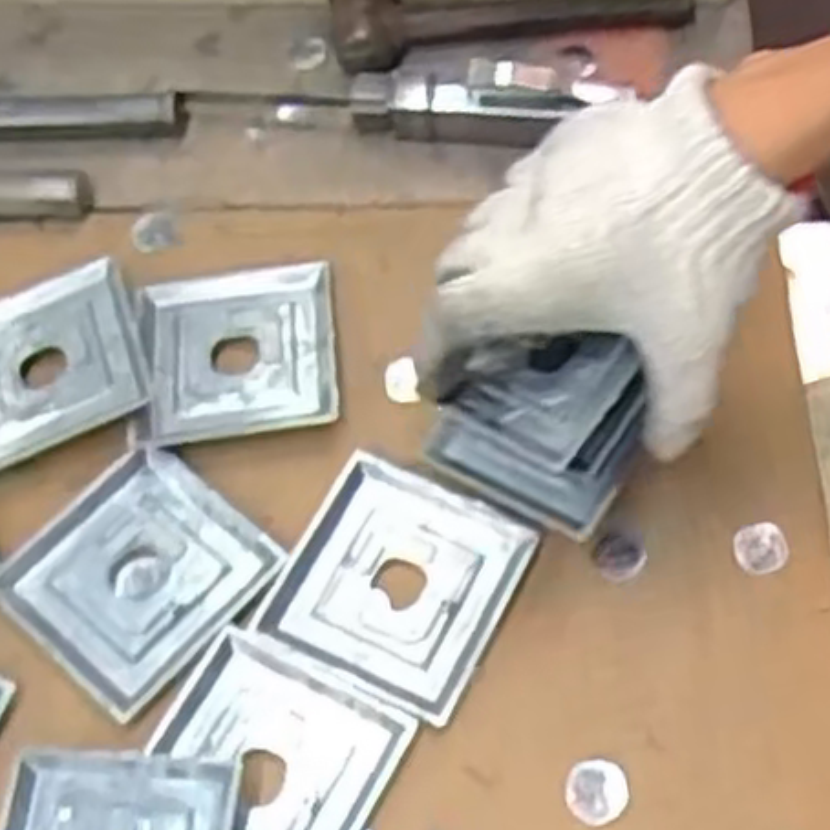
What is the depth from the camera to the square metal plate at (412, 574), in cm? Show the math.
Opposite edges: (449, 488), (345, 677)
Physical size across the line of sight ≈ 9.0 cm
Size in the image = √((449 - 345)² + (677 - 488)²) = 216 px
Focal length ≈ 1280 px
Depth = focal length × physical size / size in the image = 1280 × 9.0 / 216 = 53.3 cm
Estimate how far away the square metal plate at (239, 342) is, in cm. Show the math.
Opposite edges: (147, 367), (336, 342)
Physical size across the line of sight ≈ 8.7 cm
Size in the image = √((336 - 147)² + (367 - 342)²) = 191 px
Depth = focal length × physical size / size in the image = 1280 × 8.7 / 191 = 58.3 cm
